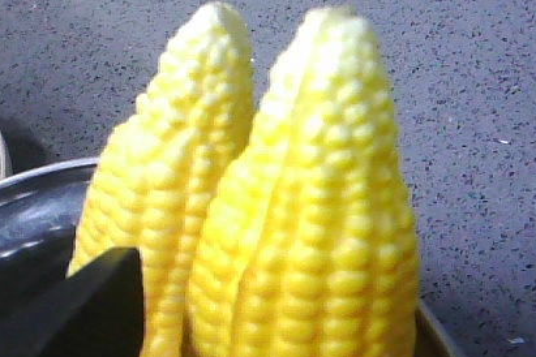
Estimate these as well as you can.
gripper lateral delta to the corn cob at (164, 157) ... Left 3 cm
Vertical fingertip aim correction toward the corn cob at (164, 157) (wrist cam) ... Up
